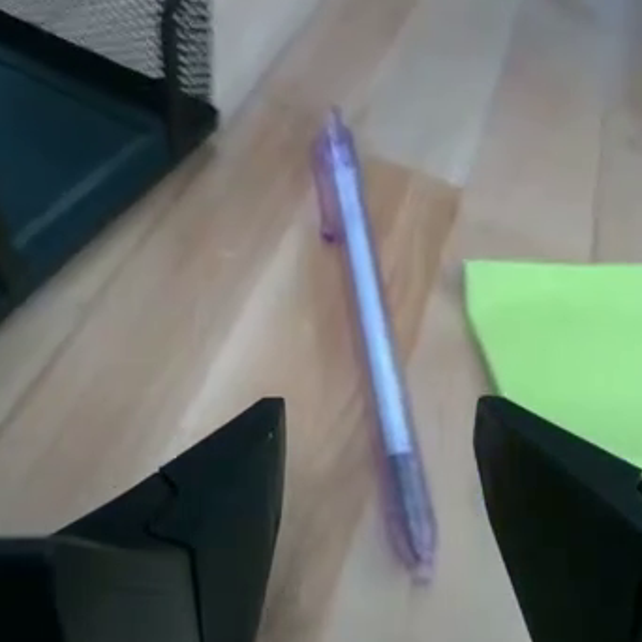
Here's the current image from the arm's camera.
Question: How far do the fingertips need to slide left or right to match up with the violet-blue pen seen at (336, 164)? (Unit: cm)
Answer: left by 0.9 cm

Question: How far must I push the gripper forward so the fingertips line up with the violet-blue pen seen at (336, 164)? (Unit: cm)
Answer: 10.5 cm

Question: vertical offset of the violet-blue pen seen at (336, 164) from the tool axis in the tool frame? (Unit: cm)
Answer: up by 3.6 cm

